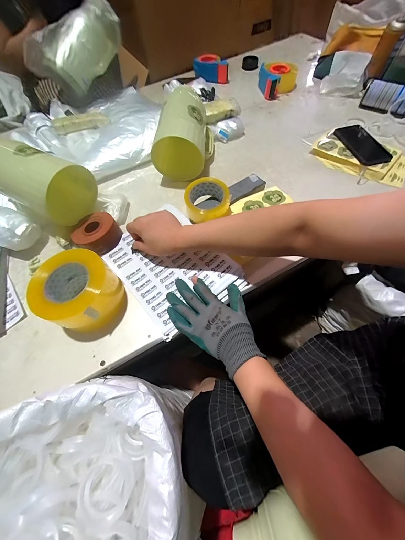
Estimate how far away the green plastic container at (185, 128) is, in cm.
60.3
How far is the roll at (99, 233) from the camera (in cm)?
50.3
